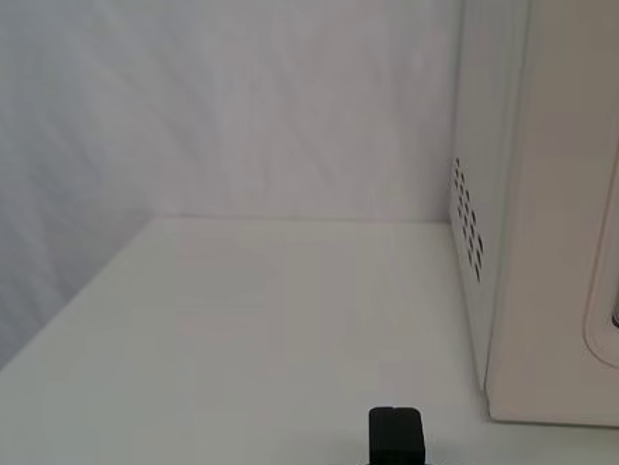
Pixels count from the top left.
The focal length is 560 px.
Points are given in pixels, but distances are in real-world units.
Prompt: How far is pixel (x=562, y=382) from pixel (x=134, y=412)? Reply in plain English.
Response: As the crow flies, pixel (x=562, y=382) to pixel (x=134, y=412) is 0.236 m.

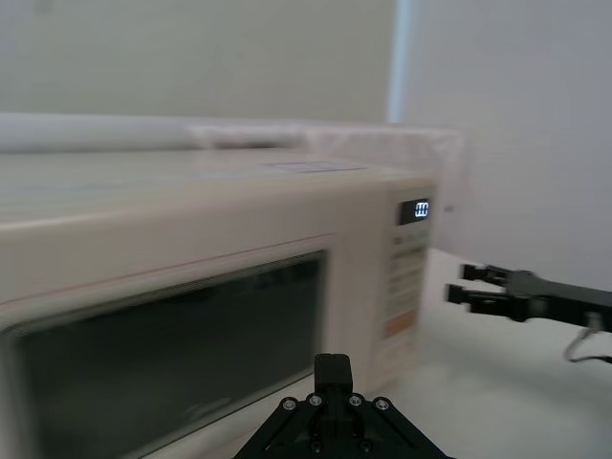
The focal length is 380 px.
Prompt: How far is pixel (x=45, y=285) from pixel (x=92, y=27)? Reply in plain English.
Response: As the crow flies, pixel (x=45, y=285) to pixel (x=92, y=27) is 0.465 m.

